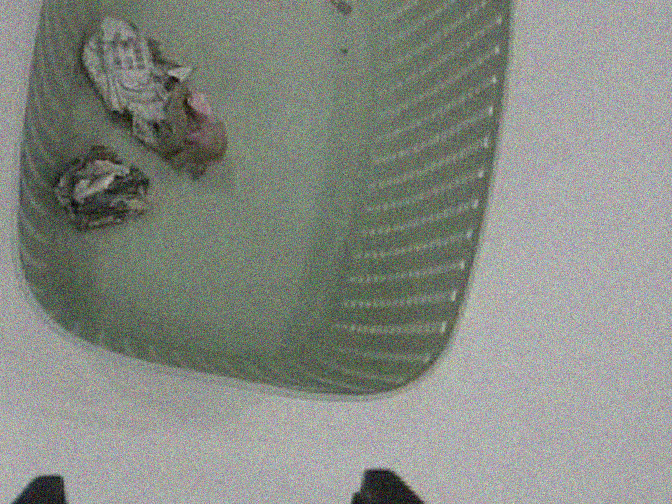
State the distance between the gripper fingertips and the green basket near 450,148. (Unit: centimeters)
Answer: 24.7
